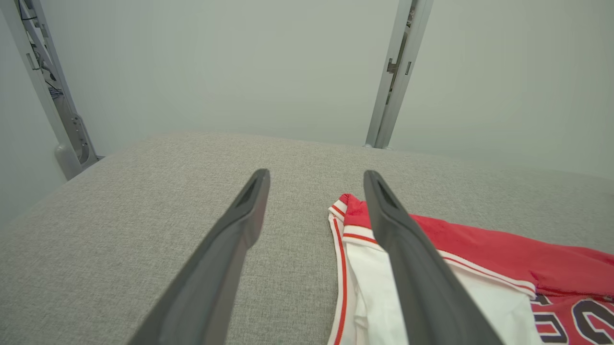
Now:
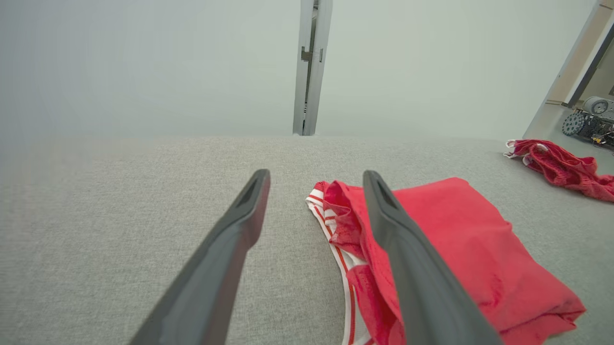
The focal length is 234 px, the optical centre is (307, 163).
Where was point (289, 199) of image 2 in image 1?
hidden
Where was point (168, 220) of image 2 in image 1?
[275, 219]
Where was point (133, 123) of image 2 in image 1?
[221, 119]
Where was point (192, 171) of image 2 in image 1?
[290, 174]
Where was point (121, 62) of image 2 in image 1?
[221, 64]
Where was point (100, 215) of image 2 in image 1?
[216, 205]
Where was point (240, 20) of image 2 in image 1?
[332, 30]
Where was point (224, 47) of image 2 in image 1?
[313, 55]
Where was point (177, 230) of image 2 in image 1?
[284, 230]
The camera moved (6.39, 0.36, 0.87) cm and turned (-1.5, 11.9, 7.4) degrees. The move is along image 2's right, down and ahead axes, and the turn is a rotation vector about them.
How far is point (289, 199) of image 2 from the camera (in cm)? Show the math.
Same point in image 1: hidden, so can't triangulate
Estimated depth: about 28.4 cm
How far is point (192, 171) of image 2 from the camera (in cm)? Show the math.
Same point in image 1: (290, 174)
Lens distortion: small
Corrected for the turn = (290, 174) rotated by (1.5, -11.9, -7.4) degrees = (241, 174)
Disparity in x = 241 - 192 = 49 px
Pixels from centre = 241 - 307 = -66 px
Depth = (focal length * move right - pixels from centre * move ahead) / disparity = (234 * 6.39 - (-66) * 0.87) / 49 = (1495.26 - (-57.42)) / 49 = 1552.68 / 49 = 31.7 cm
